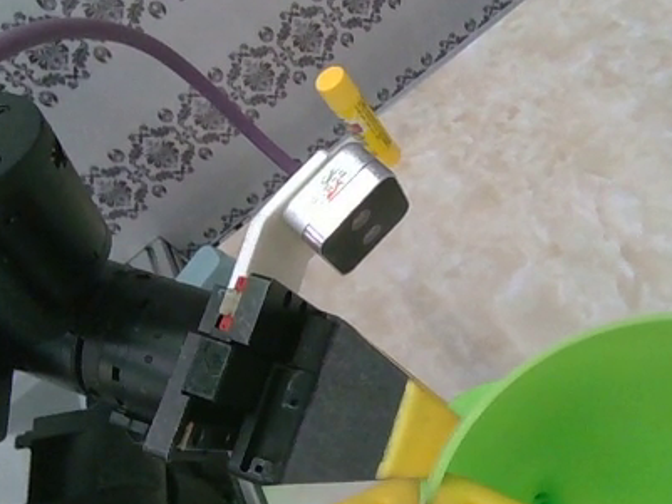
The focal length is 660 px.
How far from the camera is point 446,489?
83 millimetres

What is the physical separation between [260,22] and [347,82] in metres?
0.141

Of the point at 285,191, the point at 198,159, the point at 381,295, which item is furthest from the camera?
the point at 198,159

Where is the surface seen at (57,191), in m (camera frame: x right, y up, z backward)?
(-0.093, 0.020, -0.235)

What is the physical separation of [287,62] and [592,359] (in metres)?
0.577

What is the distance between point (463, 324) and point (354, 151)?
24.7 centimetres

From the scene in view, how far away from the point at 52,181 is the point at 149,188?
1.479ft

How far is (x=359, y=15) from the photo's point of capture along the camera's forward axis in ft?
2.115

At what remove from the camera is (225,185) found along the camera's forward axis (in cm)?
70.4

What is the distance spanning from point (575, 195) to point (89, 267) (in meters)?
0.348

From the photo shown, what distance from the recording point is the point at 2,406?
0.281m

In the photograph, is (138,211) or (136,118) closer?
(136,118)

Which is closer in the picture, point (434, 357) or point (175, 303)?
point (175, 303)

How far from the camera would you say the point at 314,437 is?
0.226 meters

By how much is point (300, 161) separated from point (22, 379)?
35.7 centimetres

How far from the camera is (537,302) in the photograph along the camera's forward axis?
44.4 centimetres

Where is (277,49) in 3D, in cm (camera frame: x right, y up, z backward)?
(-5.4, 19.1, -63.6)

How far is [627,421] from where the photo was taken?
0.421 ft

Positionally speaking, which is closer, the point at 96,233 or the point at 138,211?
the point at 96,233

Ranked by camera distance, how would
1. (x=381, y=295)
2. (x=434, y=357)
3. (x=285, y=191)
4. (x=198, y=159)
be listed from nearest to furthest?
(x=285, y=191), (x=434, y=357), (x=381, y=295), (x=198, y=159)

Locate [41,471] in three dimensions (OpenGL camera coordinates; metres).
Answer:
(-0.161, -0.121, -0.378)

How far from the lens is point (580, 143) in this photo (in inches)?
19.54

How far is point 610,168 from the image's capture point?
0.470m
